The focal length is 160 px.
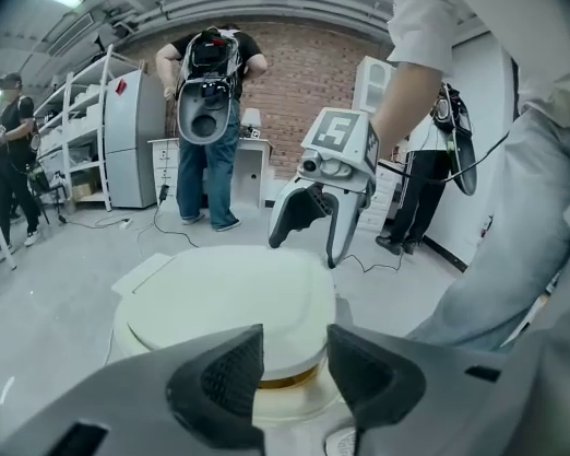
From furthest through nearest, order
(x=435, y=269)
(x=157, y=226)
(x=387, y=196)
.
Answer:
(x=387, y=196) > (x=157, y=226) > (x=435, y=269)

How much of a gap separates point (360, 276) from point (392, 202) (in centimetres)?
151.5

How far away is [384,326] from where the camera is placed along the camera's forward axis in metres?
0.59

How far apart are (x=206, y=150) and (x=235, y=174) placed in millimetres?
790

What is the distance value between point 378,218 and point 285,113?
158.4 cm

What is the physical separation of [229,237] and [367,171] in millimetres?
1167

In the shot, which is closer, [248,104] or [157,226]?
[157,226]

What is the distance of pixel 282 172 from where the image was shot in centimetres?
202.7

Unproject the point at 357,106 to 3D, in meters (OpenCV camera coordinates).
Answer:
(0.755, -1.318, 1.479)

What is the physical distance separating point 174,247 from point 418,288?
1.65m

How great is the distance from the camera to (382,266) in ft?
3.42

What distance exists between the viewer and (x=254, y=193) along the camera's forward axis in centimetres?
200.5

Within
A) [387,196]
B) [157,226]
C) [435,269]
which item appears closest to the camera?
[435,269]

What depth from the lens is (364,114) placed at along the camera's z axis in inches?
6.24

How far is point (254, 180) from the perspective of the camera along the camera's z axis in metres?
1.97

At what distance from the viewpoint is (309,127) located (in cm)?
182.5

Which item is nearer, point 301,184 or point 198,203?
point 301,184

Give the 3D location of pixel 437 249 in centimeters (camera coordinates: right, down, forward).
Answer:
(160.4, 19.9, 133.8)

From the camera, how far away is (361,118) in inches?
6.30

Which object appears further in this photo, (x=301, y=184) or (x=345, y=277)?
(x=345, y=277)

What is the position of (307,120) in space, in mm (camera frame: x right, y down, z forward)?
(255, -1286, 1796)

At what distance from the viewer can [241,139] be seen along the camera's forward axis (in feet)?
4.43

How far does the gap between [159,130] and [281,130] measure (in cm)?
149.7
